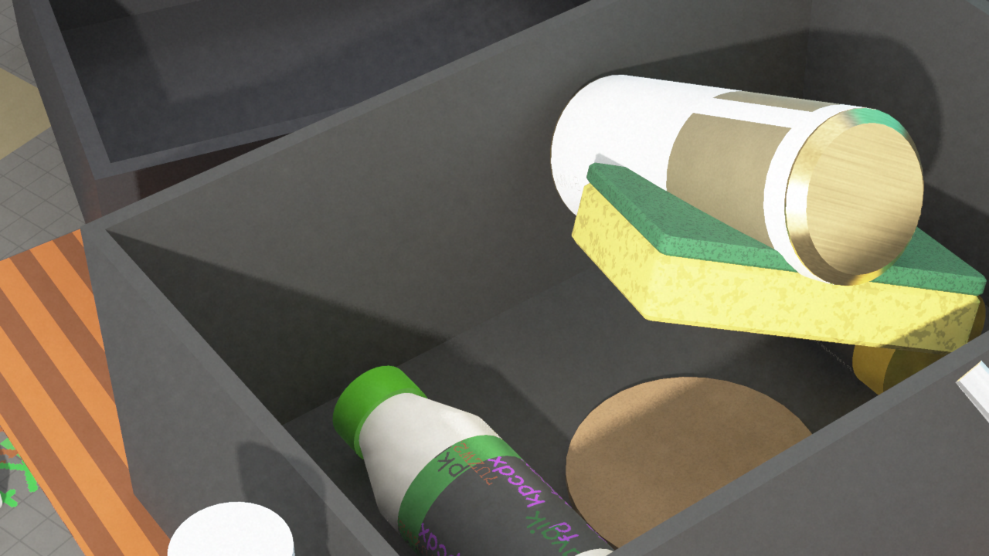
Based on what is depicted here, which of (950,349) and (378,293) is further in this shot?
(378,293)

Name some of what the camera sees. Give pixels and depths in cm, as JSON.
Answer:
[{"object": "bottle", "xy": [453, 476], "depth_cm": 64.3}, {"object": "sponge", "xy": [756, 280], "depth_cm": 61.2}]

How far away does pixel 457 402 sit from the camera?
0.727 meters

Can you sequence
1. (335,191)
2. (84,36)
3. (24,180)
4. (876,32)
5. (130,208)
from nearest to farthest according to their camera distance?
1. (130,208)
2. (335,191)
3. (876,32)
4. (24,180)
5. (84,36)

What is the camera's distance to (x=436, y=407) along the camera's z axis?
0.670m

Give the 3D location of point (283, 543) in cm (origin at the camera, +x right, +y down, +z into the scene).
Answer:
(-5.0, 6.4, 49.7)

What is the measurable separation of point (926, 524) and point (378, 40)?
36.9 centimetres

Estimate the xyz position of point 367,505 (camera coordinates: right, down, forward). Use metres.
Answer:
(-0.042, 0.076, 0.693)

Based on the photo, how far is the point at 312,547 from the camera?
22.19 inches

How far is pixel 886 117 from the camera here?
61.1cm

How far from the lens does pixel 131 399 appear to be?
2.146 feet

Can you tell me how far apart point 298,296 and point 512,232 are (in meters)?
0.090

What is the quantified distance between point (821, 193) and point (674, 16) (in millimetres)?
147

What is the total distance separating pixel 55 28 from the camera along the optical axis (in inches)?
30.61

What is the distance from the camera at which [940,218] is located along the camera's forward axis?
29.93 inches

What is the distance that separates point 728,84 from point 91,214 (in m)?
0.240

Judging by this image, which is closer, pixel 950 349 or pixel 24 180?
pixel 950 349

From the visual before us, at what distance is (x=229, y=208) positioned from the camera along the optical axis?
25.48 inches
